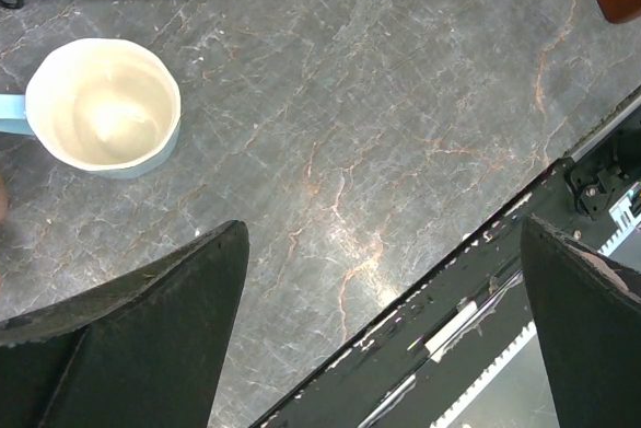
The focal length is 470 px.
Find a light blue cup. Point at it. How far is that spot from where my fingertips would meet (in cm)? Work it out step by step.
Where the fingertips would meet: at (381, 226), depth ≈ 14.9 cm
Light blue cup: at (103, 106), depth ≈ 36.9 cm
Ahead = object depth - fingertip depth = 36.9 - 14.9 = 22.0 cm
Right of the fingertips ≈ -22.2 cm
Down from the fingertips ≈ -6.6 cm
Straight-line distance = sqrt(ahead^2 + right^2 + down^2) = sqrt(22.0^2 + (-22.2)^2 + (-6.6)^2) = 31.9 cm
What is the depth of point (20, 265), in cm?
34.8
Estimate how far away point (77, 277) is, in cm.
36.1
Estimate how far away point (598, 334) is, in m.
0.092
